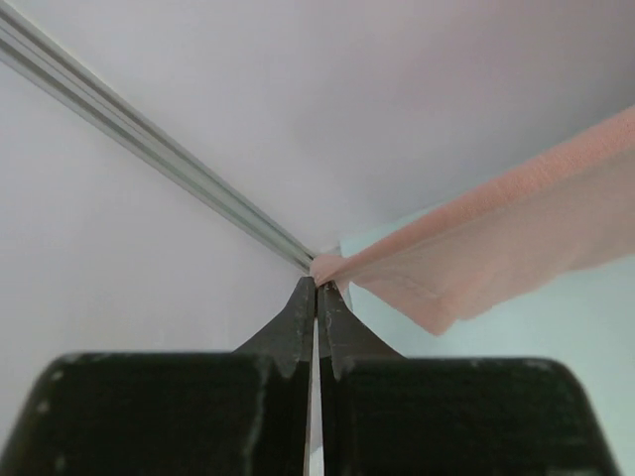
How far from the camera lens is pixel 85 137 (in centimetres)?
35.6

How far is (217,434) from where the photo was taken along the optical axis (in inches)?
1.17

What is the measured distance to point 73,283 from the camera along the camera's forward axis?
0.968 ft

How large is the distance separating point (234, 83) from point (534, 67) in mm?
342

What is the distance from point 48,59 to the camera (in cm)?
31.7

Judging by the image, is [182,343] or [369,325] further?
[369,325]

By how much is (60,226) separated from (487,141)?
0.52 metres

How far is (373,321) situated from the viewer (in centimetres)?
64.0

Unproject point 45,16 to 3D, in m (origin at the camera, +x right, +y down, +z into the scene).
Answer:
(-0.217, -0.174, 0.302)

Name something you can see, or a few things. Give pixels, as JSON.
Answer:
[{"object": "cloth", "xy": [466, 263]}]

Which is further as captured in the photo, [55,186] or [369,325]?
[369,325]

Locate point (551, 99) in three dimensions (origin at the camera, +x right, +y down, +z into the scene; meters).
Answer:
(0.300, -0.176, 0.490)

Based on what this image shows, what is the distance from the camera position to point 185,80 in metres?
0.37

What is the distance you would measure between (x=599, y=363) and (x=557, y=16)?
1.336ft

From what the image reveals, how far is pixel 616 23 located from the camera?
40.9 centimetres

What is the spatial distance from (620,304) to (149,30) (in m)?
0.62

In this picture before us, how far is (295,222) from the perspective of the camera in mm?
630

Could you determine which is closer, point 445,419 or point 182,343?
point 445,419
